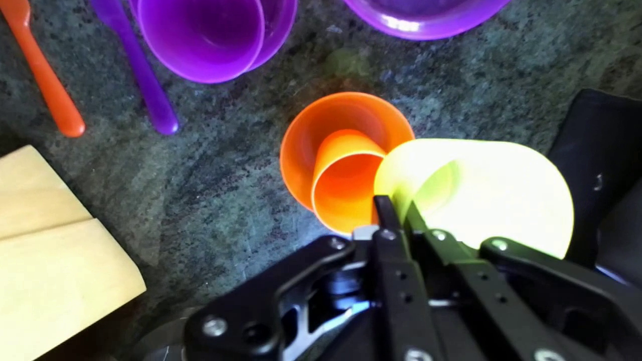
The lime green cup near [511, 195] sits 19 centimeters from the camera.
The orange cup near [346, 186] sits 37 centimeters from the camera.
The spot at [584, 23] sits 33 centimeters from the camera.
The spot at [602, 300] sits 9 centimeters from the camera.
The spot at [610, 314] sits 9 centimeters from the camera.
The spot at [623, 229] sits 38 centimeters from the camera.
